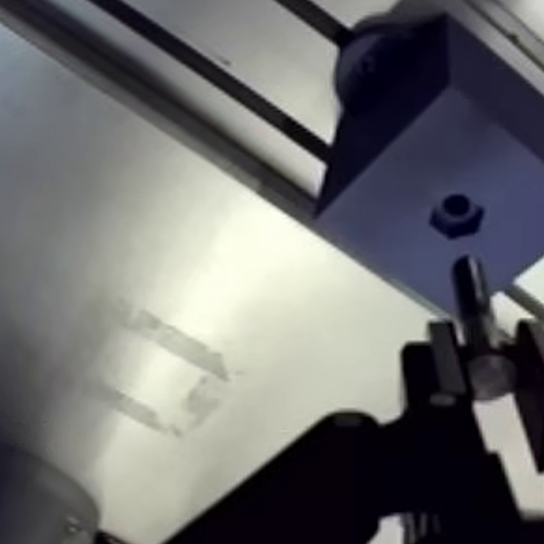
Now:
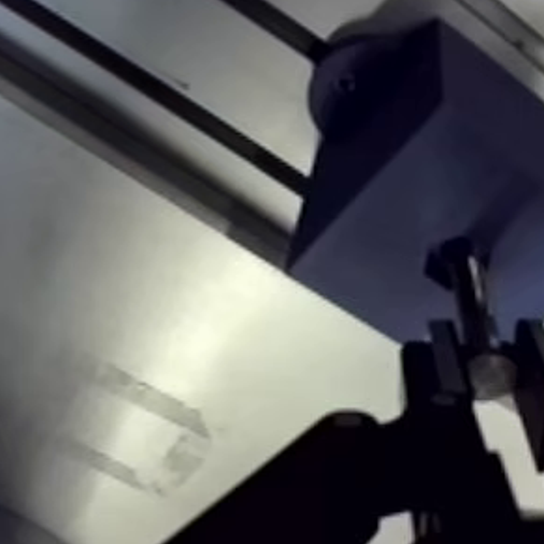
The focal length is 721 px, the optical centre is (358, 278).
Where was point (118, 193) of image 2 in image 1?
[161, 153]
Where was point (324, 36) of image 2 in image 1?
[349, 25]
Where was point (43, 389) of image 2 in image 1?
[77, 334]
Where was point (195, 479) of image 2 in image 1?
[211, 420]
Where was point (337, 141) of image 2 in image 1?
[356, 114]
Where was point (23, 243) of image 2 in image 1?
[71, 197]
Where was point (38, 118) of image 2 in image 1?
[95, 86]
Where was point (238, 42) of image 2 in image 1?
[275, 27]
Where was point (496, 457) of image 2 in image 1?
on the gripper
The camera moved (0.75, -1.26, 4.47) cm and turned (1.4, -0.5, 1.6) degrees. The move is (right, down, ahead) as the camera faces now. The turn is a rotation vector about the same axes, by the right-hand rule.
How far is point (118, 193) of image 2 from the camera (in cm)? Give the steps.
Same point in image 1: (161, 153)
Lens distortion: too large to triangulate
Depth by eye ≈ 27.4 cm
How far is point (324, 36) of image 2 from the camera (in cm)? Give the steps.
Same point in image 1: (349, 25)
Lens distortion: too large to triangulate
Depth by eye ≈ 23.9 cm
